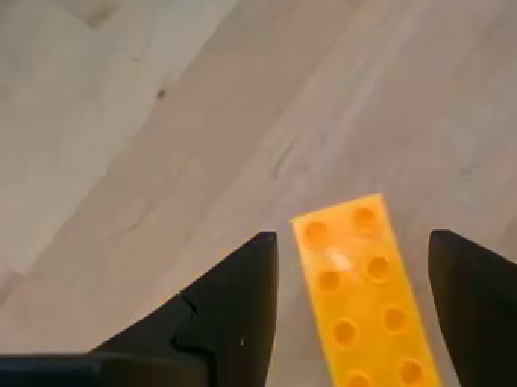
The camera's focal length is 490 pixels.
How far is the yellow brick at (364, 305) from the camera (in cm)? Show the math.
True size ~ 3.2 cm
Endpoints: (314, 319), (413, 292)
Size in pixels = sqrt((413 - 314)**2 + (319 - 292)**2) = 103 px
Depth = focal length * true size / size in pixels = 490 * 3.2 / 103 = 15.2 cm
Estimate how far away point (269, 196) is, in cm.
18.9
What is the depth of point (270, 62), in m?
0.202
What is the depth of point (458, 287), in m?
0.089
